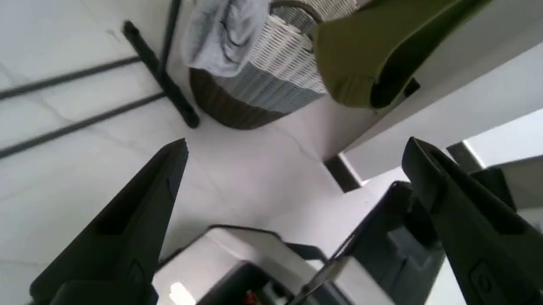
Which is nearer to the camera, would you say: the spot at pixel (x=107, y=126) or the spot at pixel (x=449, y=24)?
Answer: spot at pixel (x=449, y=24)
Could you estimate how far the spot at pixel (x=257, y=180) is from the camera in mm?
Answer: 940
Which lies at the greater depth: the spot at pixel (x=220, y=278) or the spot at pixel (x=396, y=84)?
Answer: spot at pixel (x=220, y=278)
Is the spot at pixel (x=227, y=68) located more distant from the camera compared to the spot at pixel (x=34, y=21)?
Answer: no
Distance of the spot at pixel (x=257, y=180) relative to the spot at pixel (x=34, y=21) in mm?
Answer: 799
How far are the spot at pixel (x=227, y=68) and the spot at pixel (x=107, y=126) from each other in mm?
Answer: 415
